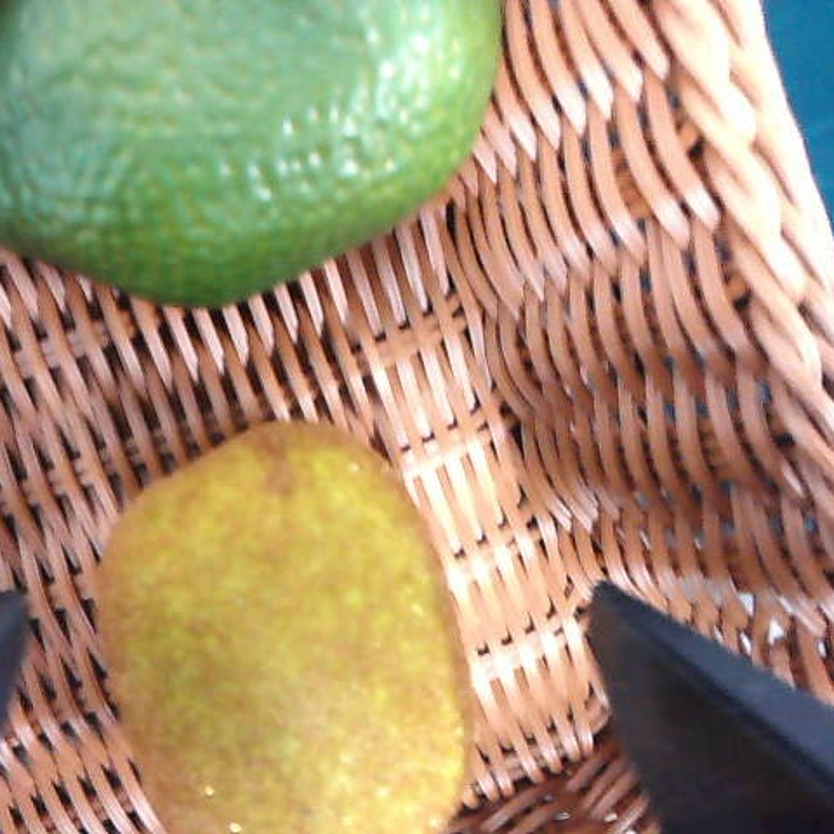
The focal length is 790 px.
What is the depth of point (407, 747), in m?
0.116
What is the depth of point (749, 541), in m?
0.117
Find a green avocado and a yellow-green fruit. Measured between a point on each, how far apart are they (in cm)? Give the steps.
Green avocado: pixel (219, 131), depth ≈ 10.2 cm
Yellow-green fruit: pixel (289, 635), depth ≈ 11.3 cm
Offset across the image ≈ 6.9 cm
Depth offset = 11.3 − 10.2 = 1.1 cm
Straight-line distance = √(offset across the image² + depth offset²) = √(6.9² + 1.1²) = 7.0 cm
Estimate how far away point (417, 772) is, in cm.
11.6
